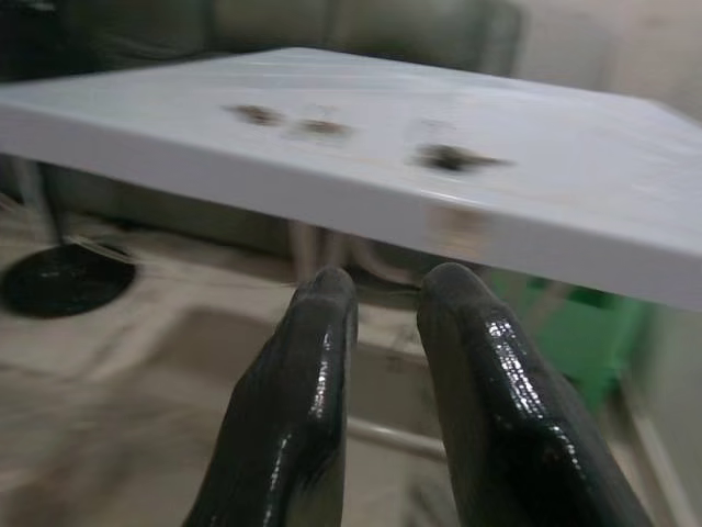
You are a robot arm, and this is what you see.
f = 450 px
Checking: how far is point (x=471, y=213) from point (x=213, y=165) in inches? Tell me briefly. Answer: Best guess: 7.5 inches.
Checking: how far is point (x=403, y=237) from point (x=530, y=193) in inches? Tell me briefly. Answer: Best guess: 4.2 inches.
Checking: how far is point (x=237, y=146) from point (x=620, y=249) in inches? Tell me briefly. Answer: Best guess: 11.0 inches.
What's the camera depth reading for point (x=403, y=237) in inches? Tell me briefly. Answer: Close to 12.1 inches.
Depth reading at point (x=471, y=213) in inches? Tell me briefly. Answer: Point (x=471, y=213) sits about 11.6 inches away.
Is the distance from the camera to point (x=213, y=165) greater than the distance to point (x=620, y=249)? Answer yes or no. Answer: yes
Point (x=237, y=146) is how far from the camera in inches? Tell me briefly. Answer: Estimated at 13.3 inches.
